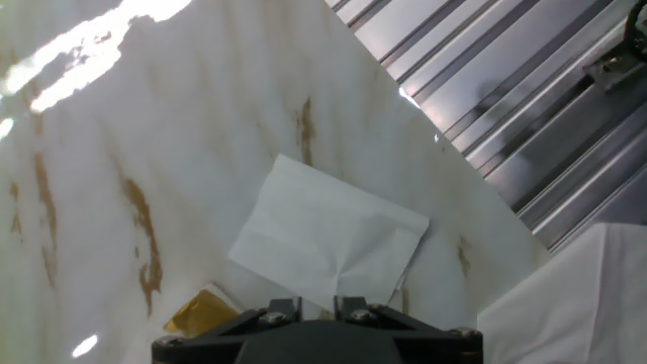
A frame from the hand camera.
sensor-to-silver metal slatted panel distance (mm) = 334
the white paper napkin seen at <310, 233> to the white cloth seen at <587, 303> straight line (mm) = 202
